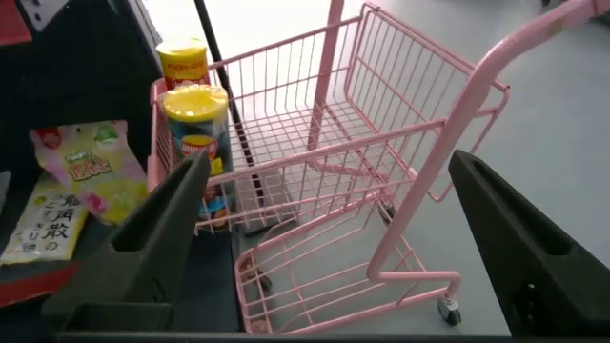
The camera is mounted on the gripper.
Of the two, the spot at x=443, y=212 and the spot at x=542, y=118, the farther is the spot at x=542, y=118.
From the look of it, the spot at x=92, y=139 is 53.8 cm from the camera.
The camera sees the spot at x=470, y=37 at a depth of 221.2 cm.
